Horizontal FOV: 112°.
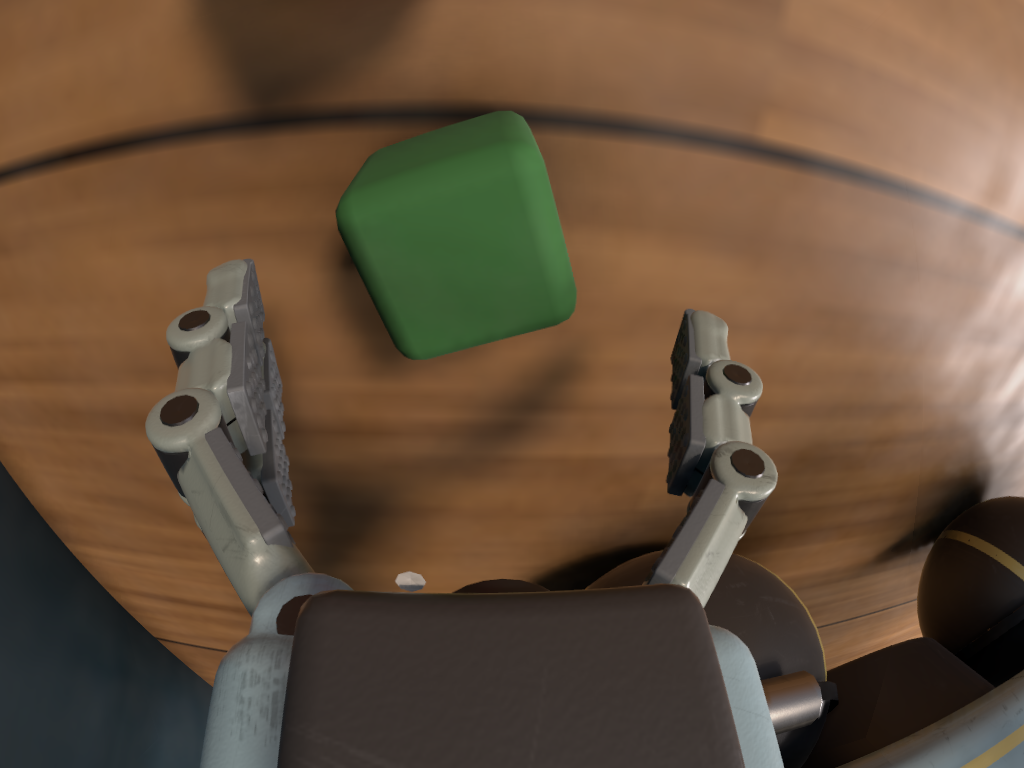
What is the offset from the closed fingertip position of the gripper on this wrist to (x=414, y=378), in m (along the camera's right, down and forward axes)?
(-0.031, 0.013, 0.077)

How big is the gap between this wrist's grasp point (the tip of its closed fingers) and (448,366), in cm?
7.6

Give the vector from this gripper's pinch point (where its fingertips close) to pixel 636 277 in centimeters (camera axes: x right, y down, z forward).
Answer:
(5.8, -2.5, 5.1)

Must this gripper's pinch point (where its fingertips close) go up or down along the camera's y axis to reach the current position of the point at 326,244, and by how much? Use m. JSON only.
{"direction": "up", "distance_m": 0.035}

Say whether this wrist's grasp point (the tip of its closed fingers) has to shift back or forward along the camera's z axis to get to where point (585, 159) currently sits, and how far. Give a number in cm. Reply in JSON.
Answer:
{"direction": "forward", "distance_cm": 2.0}

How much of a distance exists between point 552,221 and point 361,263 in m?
0.05

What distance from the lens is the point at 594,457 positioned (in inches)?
10.28

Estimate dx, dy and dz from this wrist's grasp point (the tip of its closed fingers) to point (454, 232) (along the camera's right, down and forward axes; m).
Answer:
(-0.003, -0.021, -0.022)

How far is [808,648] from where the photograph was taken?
8.60 inches

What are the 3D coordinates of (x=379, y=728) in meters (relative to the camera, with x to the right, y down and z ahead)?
(-0.008, 0.022, 0.027)

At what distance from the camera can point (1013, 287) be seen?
0.20 m

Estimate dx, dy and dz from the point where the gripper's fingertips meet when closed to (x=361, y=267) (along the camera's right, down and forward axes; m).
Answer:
(-0.028, -0.014, -0.016)

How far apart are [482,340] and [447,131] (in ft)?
0.21

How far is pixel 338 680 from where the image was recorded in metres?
0.03

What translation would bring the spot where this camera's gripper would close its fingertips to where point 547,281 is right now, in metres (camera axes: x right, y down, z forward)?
(0.020, -0.011, -0.012)

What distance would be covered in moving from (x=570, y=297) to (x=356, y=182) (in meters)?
0.07

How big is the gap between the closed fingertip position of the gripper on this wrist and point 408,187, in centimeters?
4.4

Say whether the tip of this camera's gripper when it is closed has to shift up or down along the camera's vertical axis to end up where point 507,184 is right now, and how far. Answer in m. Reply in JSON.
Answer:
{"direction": "up", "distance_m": 0.030}

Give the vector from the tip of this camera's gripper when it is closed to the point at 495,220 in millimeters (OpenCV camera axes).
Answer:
(6, -23, -24)

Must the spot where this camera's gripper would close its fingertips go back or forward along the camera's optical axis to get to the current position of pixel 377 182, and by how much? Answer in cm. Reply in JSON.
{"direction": "back", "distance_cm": 2.6}
